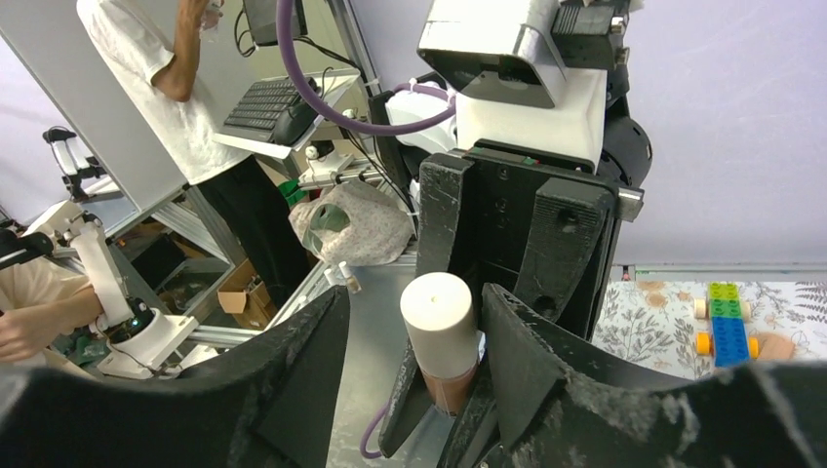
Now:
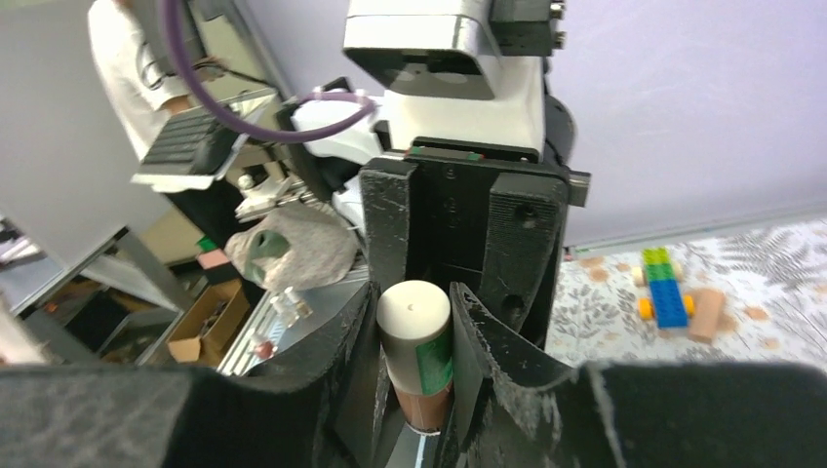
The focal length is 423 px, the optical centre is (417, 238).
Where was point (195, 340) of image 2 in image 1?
[242, 294]
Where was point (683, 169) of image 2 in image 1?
[769, 204]
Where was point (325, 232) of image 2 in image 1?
[384, 214]
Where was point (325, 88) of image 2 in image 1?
[418, 80]
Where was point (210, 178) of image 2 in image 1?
[288, 149]
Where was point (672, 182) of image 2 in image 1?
[753, 216]
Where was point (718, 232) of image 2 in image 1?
[797, 276]
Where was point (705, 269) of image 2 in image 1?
[776, 313]
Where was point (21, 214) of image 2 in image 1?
[109, 154]
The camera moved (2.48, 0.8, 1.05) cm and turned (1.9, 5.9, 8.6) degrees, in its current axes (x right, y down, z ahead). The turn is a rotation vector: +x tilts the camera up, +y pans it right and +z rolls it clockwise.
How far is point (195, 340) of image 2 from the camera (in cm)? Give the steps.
In image 1: (242, 294)
Lens distortion: small
Corrected for the turn = (242, 294) rotated by (-1.9, -5.9, -8.6) degrees = (200, 342)
Disparity in x = 200 - 195 = 5 px, too small to triangulate
Depth by eye: about 196.7 cm
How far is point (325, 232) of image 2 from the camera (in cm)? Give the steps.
In image 1: (384, 214)
Lens distortion: small
Corrected for the turn = (384, 214) rotated by (-1.9, -5.9, -8.6) degrees = (338, 236)
Disparity in x = 338 - 325 = 13 px
Pixels from centre = 338 - 417 = -79 px
Depth = (focal length * move right - pixels from centre * move ahead) / disparity = (423 * 2.48 - (-79) * 1.05) / 13 = (1049.04 - (-82.95)) / 13 = 1131.99 / 13 = 87.1 cm
